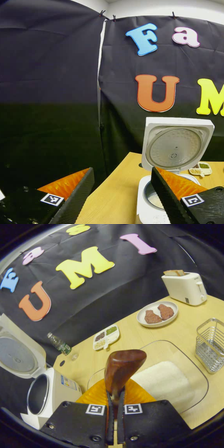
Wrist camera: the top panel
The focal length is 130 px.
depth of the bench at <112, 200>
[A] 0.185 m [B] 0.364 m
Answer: [B] 0.364 m
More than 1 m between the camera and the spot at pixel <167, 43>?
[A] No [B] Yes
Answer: [A] No
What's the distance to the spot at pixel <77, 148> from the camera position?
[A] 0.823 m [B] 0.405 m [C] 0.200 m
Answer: [A] 0.823 m
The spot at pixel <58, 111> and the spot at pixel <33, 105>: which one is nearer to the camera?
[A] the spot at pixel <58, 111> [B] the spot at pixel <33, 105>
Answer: [B] the spot at pixel <33, 105>
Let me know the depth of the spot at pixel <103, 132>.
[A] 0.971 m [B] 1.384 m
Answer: [A] 0.971 m
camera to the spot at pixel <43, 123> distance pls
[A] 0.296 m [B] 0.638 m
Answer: [B] 0.638 m
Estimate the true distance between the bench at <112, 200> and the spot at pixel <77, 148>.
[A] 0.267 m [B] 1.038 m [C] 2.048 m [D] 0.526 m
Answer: [D] 0.526 m
